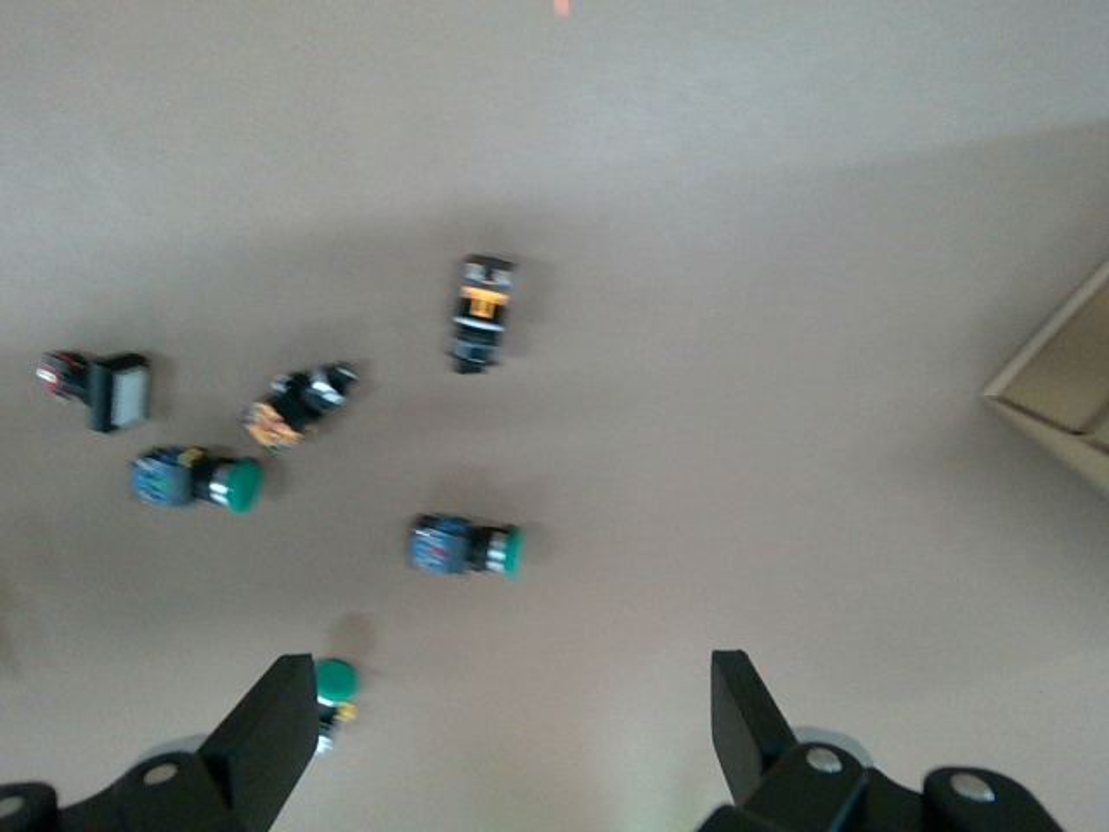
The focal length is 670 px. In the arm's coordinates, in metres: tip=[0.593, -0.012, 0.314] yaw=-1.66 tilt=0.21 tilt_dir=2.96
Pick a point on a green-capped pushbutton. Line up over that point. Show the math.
Green-capped pushbutton: at (337, 680)
Spot straight below the gripper: (546, 357)
Offset right in the image ≈ -0.171 m
Offset up in the image ≈ -0.256 m
Image right, in the arm's axes = (cos(yaw), sin(yaw)) = (cos(-1.66), sin(-1.66)) = (-0.089, -0.996)
Image up, in the arm's axes = (-sin(yaw), cos(yaw)) = (0.996, -0.089)
Move = offset right × image right + offset up × image up = -0.171 × (-0.089, -0.996) + (-0.256) × (0.996, -0.089) = (-0.240, 0.193) m
Target = tip + move = (0.593, -0.012) + (-0.240, 0.193) = (0.353, 0.181) m
Distance to move = √((-0.240)² + 0.193²) = 0.308 m
Lined up before moving (within 0.02 m)? 0.308 ≥ 0.02, so no
